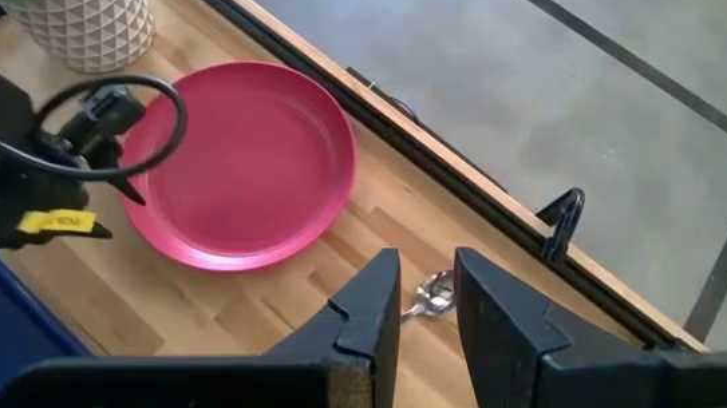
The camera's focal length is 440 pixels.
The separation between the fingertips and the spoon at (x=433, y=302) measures 14.5 in.
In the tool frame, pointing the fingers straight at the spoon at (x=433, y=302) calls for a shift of 1.4 in to the right and 8.6 in down.
